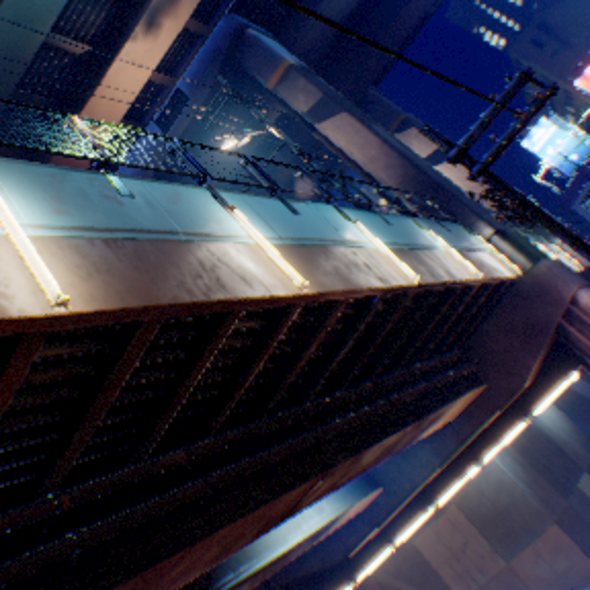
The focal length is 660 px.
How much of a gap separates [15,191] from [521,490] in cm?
3163

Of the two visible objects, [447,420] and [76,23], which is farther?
[447,420]

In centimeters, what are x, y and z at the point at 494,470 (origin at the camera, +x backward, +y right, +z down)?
(-3491, 876, 750)

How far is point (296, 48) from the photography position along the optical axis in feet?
104

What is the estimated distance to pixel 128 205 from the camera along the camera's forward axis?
8762mm

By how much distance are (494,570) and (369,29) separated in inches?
1081

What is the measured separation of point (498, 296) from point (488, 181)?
15.2 metres

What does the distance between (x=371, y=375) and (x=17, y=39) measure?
14.5 m

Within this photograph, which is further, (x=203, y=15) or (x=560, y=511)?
(x=560, y=511)

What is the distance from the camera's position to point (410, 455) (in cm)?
2579

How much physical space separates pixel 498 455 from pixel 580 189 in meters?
26.9

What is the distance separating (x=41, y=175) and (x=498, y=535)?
105 ft

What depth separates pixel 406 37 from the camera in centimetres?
4241

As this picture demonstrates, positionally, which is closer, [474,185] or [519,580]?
[519,580]

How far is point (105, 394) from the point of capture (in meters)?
8.12

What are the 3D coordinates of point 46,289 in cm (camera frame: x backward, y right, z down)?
(-621, -243, -5)

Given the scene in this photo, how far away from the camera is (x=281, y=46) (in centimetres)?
3144

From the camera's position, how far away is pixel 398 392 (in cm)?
1927

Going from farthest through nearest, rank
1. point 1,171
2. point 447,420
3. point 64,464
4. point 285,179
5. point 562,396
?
point 562,396, point 285,179, point 447,420, point 64,464, point 1,171

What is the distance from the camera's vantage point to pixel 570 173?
5467 cm

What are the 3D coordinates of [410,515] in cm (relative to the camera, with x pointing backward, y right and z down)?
(-2751, 389, 763)

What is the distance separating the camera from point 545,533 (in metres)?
34.1

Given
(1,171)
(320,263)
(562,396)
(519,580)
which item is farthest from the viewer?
(562,396)
